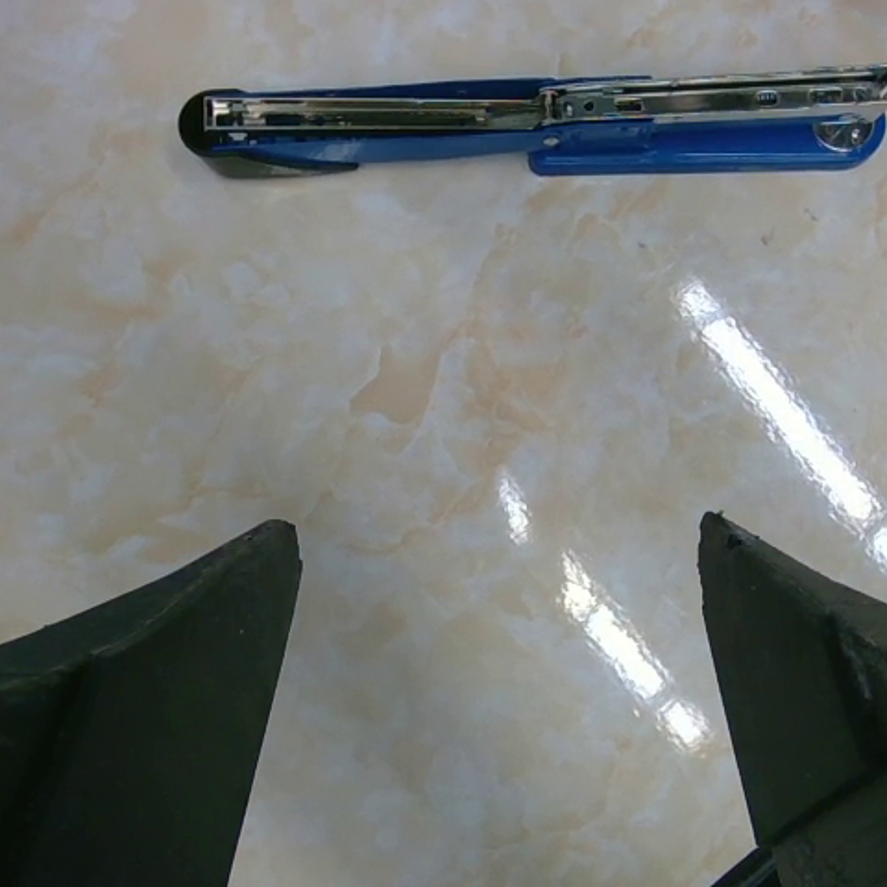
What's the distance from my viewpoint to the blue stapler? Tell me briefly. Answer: I'd say 11.5 in.
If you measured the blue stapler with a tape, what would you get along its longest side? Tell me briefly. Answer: Probably 11.0 in.
